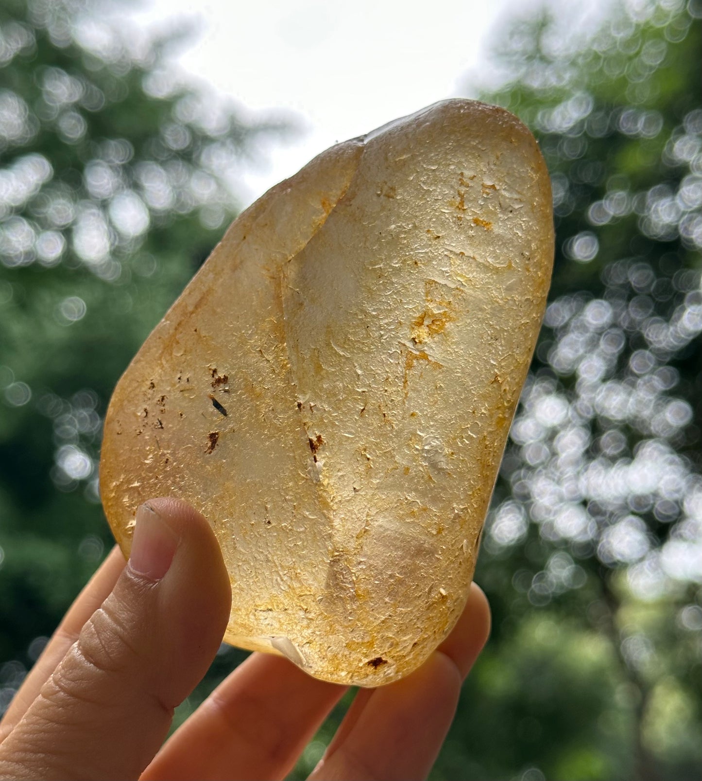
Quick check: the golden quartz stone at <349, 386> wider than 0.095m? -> nope
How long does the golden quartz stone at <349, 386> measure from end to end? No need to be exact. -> approximately 0.12m
